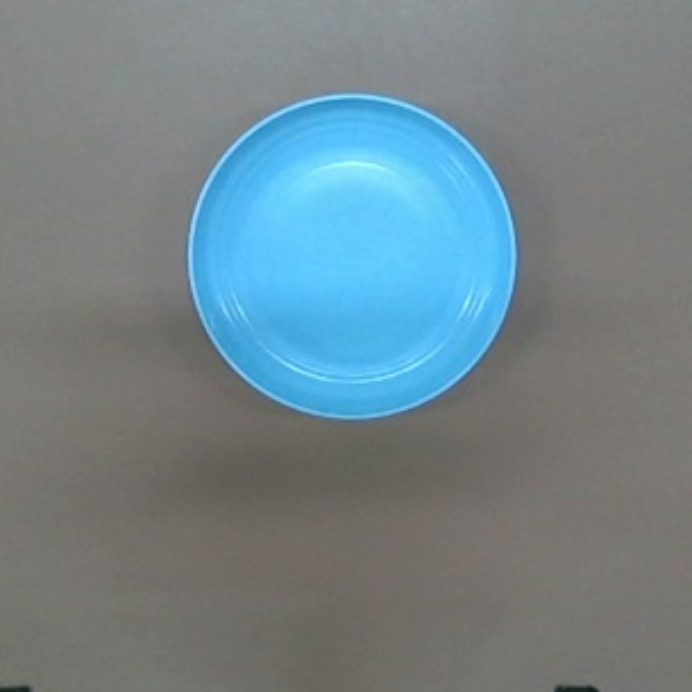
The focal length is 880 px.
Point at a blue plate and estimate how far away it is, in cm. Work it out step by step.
Location: (355, 257)
Opposite edges: (189, 256), (516, 256)
Size in pixels = 516 − 189 = 327 px
True size ≈ 19.6 cm
Depth = focal length × true size ÷ size in pixels = 880 × 19.6 ÷ 327 = 52.7 cm
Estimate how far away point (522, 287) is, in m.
0.56
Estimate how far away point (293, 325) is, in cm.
55.6
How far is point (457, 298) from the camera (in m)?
0.55
